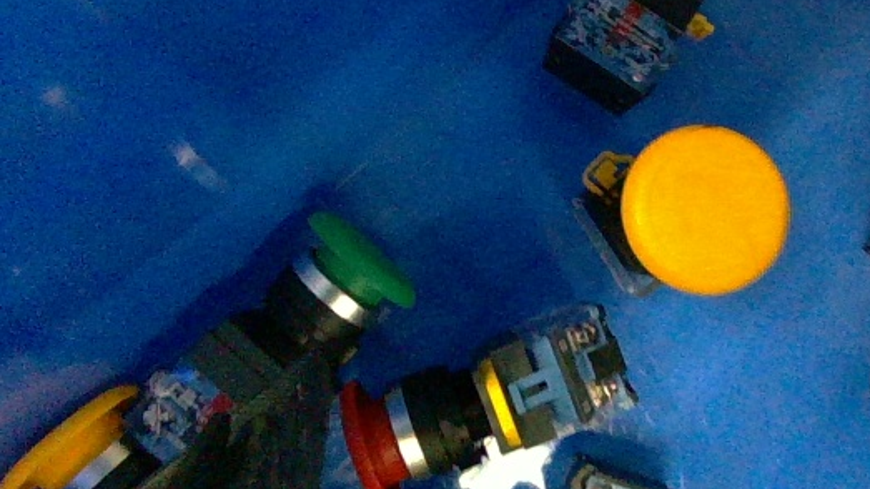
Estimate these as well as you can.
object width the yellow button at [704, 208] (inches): 1.5
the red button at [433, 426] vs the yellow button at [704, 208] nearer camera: yellow button
